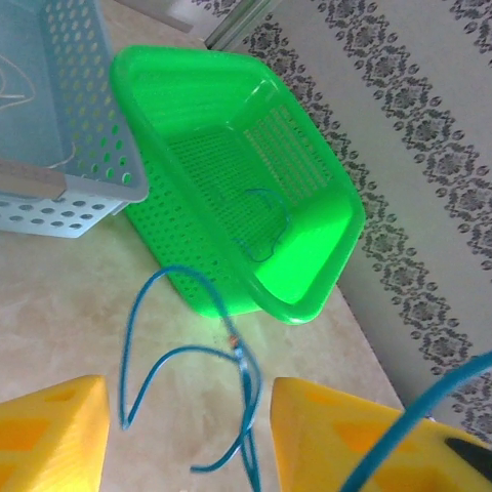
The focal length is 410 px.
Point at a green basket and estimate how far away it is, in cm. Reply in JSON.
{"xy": [253, 205], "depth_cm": 54.3}
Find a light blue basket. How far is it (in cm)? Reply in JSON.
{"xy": [55, 38], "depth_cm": 38.1}
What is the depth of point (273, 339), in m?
0.439
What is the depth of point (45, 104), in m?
0.362
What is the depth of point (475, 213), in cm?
56.3
